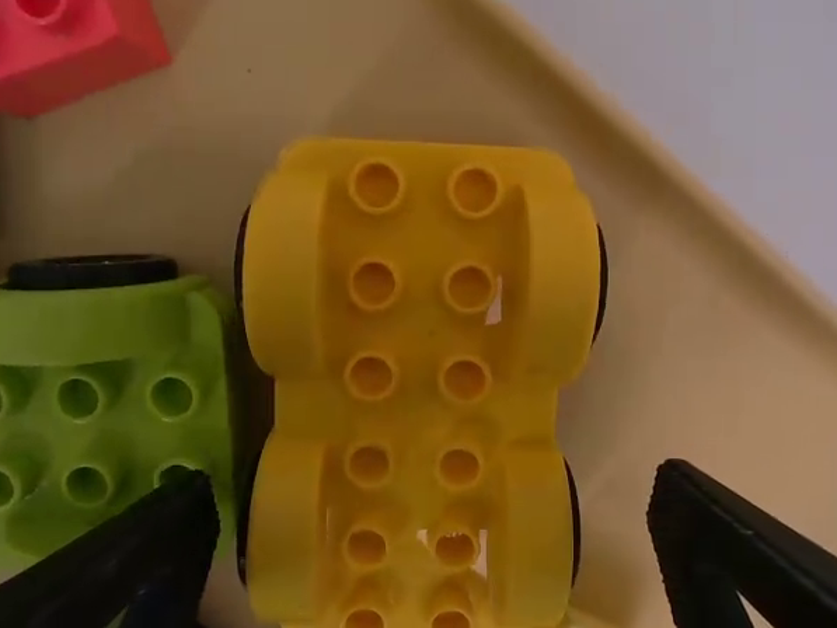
depth reading for the green wheeled block located at (126,439) = 9.5 cm
fingertip-to-tan tray located at (672,335) distance = 6.5 cm
fingertip-to-green wheeled block located at (126,439) lateral offset = Left: 5.4 cm
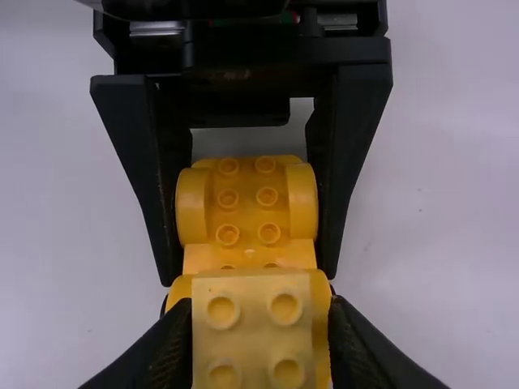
depth reading for the pale block located at (252,331) = 8.3 cm
fingertip-to-pale block located at (252,331) lateral offset = Left: 0.3 cm
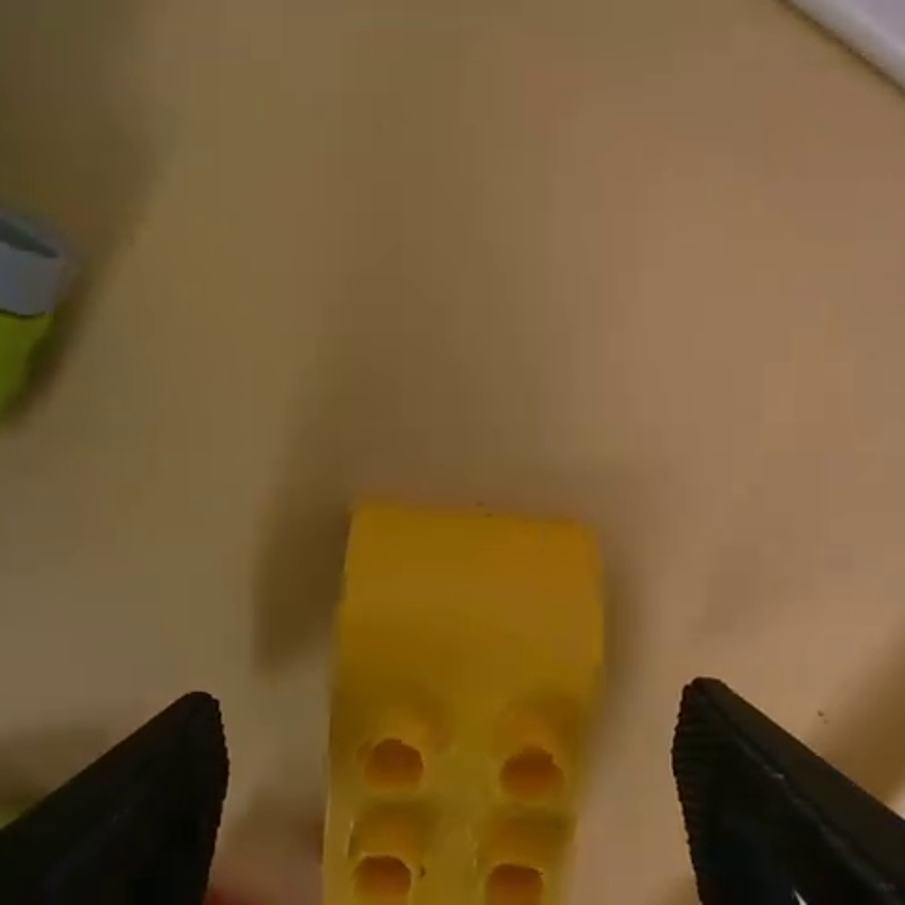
depth reading for the yellow block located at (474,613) = 8.6 cm
